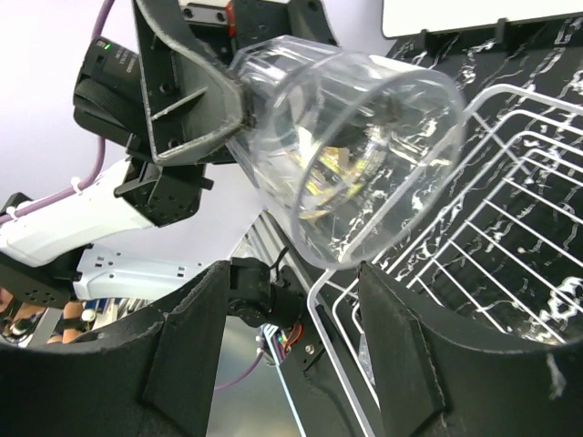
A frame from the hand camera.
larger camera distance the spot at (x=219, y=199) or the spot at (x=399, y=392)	the spot at (x=219, y=199)
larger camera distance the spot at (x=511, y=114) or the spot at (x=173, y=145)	the spot at (x=511, y=114)
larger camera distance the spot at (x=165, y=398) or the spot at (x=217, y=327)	the spot at (x=217, y=327)
